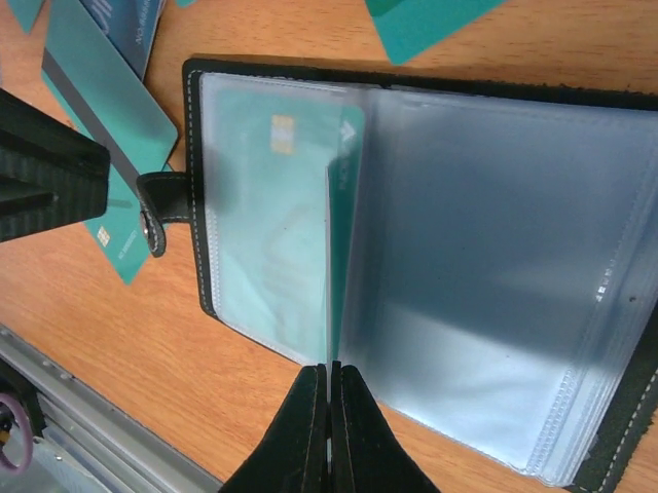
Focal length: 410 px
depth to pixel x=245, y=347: 0.179 m
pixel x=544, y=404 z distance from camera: 0.100 m
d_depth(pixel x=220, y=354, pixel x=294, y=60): 0.071 m
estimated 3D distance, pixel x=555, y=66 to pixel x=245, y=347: 0.152 m
